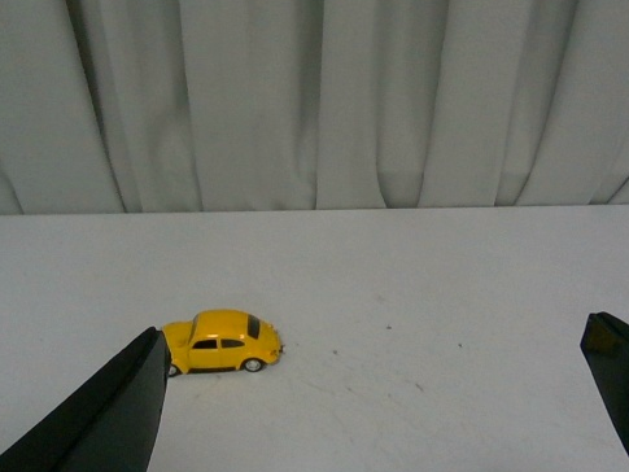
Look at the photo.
Judging from the image, how far is the point at column 113, row 180 from the point at column 340, row 61?
[A] 0.309 m
[B] 0.435 m
A
What is the distance between the point at column 276, row 202 and the point at column 418, row 384, measured point to point?
[A] 0.559 m
[B] 0.304 m
B
Which is the closer of the two, the point at column 276, row 202 or the point at column 418, row 384?
[A] the point at column 418, row 384
[B] the point at column 276, row 202
A
How far into the scene is the point at column 113, row 180, counting from the camera?
[A] 1.259 m
[B] 0.307 m
[C] 0.152 m
[D] 0.622 m
D
How far is the point at column 397, row 239 from me, looking through this camera?
[A] 0.293 m
[B] 2.600 m
[C] 0.606 m
[D] 1.255 m
C
Verify: the point at column 240, row 340 has smaller depth from the camera than the point at column 340, row 61.
[A] No
[B] Yes
B
Compute the depth of the point at column 335, row 147 in camera coordinates.
[A] 0.582 m
[B] 0.310 m
A
The point at column 240, row 340 and the point at column 335, row 147: distance?
[A] 0.777 m
[B] 0.460 m
[C] 0.161 m
[D] 0.272 m
D
